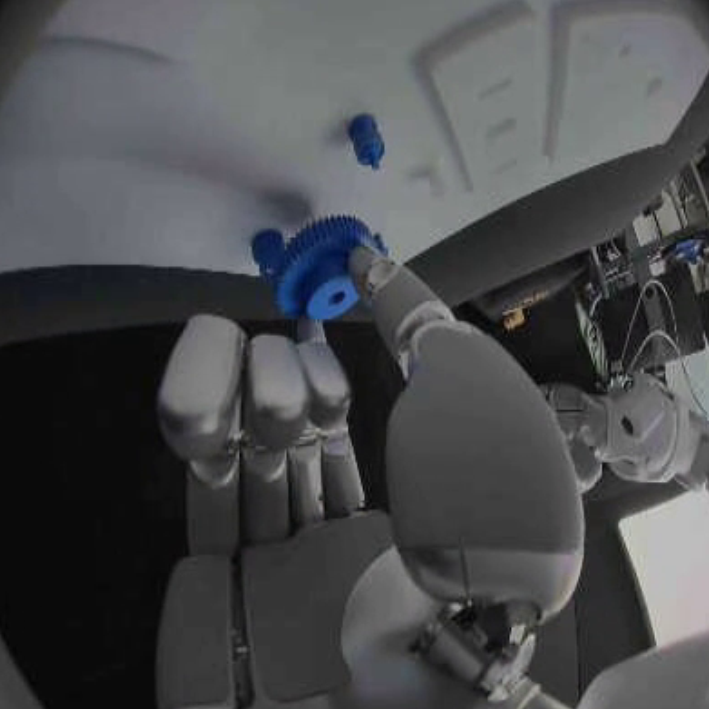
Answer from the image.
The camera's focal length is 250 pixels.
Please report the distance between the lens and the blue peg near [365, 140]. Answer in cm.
9.1 cm
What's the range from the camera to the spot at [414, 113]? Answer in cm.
9.3 cm
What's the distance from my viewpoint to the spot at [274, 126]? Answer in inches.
3.3 in
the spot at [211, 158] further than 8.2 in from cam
no
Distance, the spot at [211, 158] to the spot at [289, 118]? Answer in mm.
36 mm
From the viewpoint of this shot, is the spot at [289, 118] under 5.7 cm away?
no
